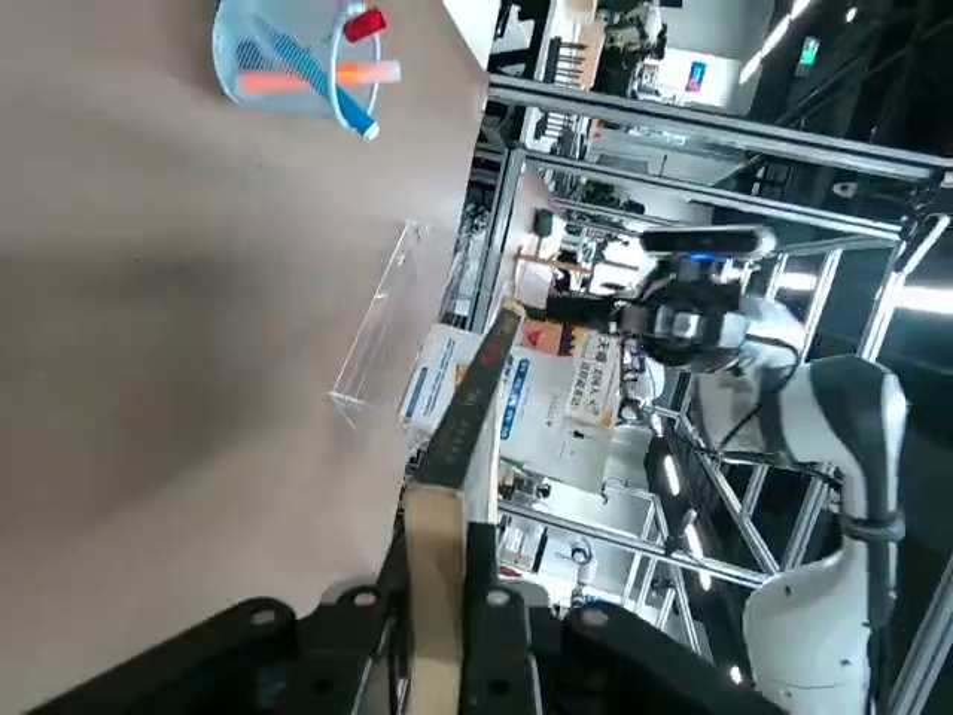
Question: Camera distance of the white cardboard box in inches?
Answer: 34.5

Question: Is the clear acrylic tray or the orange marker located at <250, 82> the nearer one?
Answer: orange marker

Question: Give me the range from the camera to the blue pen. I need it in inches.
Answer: 17.0

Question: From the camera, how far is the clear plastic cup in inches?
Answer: 17.3

